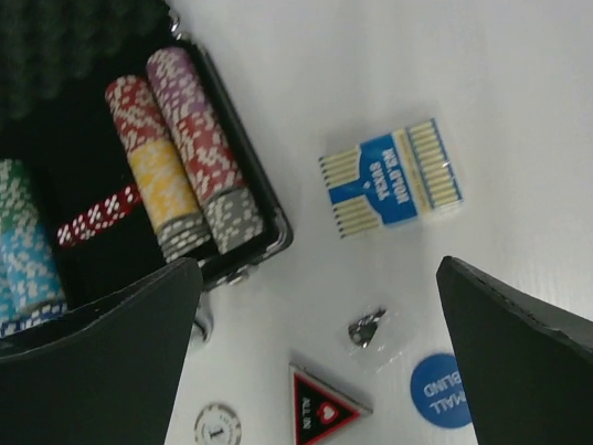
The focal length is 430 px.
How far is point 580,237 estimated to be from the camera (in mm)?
281

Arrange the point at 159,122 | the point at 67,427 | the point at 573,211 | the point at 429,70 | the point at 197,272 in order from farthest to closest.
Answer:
the point at 159,122 → the point at 429,70 → the point at 573,211 → the point at 197,272 → the point at 67,427

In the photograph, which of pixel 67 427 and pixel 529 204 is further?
pixel 529 204

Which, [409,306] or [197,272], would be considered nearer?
[197,272]

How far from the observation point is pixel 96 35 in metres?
0.355

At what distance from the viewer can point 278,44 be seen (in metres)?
0.376

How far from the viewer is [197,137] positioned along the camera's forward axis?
1.092 ft

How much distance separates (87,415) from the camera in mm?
82

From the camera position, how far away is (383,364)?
1.016ft

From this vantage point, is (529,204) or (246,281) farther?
(246,281)

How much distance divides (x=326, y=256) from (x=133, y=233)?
0.170m

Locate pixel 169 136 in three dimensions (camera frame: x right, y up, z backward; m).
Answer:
(-0.104, 0.071, -0.359)

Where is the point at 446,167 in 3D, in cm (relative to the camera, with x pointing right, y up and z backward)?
(10.5, 3.9, -29.6)

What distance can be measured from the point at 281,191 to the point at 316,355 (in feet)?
0.431

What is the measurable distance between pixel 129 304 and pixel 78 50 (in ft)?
1.106

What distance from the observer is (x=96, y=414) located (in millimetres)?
85

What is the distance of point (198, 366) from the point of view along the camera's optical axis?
355 mm

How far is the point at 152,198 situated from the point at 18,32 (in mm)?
156

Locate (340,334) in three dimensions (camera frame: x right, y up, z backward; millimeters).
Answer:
(33, -83, -323)

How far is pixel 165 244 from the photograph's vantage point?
331mm

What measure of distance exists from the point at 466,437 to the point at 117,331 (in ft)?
0.903

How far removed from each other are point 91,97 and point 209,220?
17.2cm

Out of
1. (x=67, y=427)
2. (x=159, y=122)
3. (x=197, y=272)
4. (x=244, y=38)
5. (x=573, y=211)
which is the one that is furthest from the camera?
(x=244, y=38)
